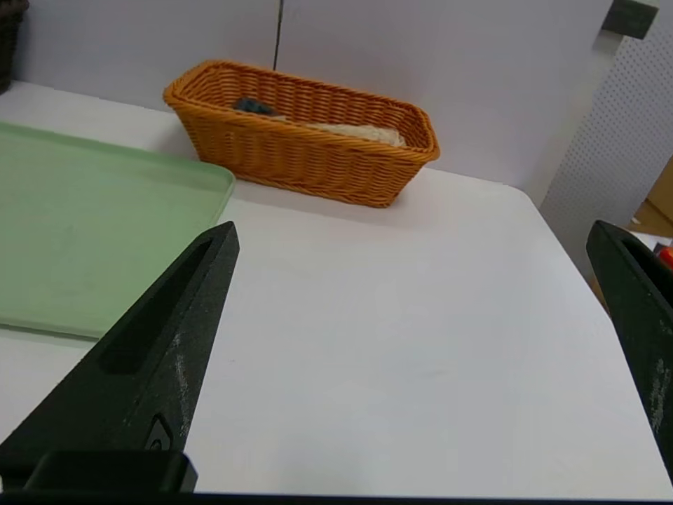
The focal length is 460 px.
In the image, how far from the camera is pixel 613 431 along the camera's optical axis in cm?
30.8

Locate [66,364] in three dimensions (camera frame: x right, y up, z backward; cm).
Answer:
(-15.4, -6.4, -27.3)

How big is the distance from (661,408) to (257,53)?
2.168 feet

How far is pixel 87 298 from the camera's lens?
0.316 meters

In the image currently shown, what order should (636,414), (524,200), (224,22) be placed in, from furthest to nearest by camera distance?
1. (524,200)
2. (224,22)
3. (636,414)

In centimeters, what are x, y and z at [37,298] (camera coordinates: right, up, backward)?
(-19.2, -3.0, -30.8)

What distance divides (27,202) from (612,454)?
0.484 meters

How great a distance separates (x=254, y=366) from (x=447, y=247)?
28.0 centimetres

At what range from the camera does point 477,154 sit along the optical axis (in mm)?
705

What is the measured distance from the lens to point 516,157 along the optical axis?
2.305 ft

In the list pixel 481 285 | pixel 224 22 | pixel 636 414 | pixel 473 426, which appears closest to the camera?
pixel 473 426

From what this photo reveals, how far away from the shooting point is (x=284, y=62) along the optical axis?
650 mm

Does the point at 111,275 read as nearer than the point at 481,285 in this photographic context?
Yes

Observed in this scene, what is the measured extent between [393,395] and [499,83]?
52.5cm

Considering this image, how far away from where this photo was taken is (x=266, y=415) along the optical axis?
268 mm

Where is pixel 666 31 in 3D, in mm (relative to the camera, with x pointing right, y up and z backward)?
(1038, 697, -1356)

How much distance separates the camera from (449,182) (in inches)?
27.40

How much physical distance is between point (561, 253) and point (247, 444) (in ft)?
1.518

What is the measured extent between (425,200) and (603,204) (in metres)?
1.395

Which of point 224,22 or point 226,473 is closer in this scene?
point 226,473

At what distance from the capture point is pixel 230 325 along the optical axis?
12.75 inches

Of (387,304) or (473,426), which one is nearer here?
(473,426)

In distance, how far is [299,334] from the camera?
1.083 ft
